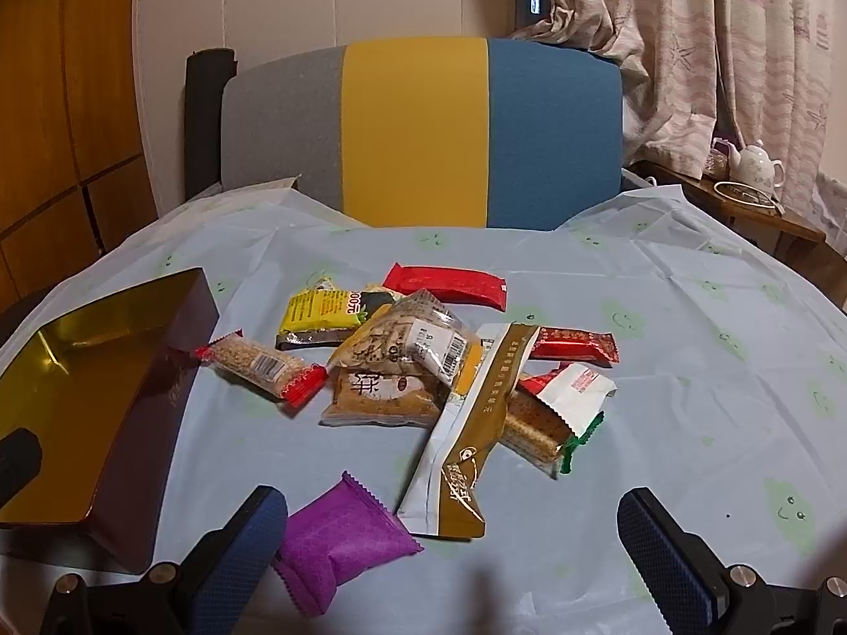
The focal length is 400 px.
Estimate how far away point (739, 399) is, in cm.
26.5
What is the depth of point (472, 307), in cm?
35.2
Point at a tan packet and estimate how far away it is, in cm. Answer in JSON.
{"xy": [378, 399], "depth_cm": 23.2}
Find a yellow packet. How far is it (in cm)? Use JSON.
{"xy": [320, 312], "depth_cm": 29.7}
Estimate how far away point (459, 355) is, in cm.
23.8
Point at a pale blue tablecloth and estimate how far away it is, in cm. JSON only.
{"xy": [713, 322], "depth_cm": 35.3}
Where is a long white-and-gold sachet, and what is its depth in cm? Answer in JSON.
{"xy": [468, 438], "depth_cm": 20.6}
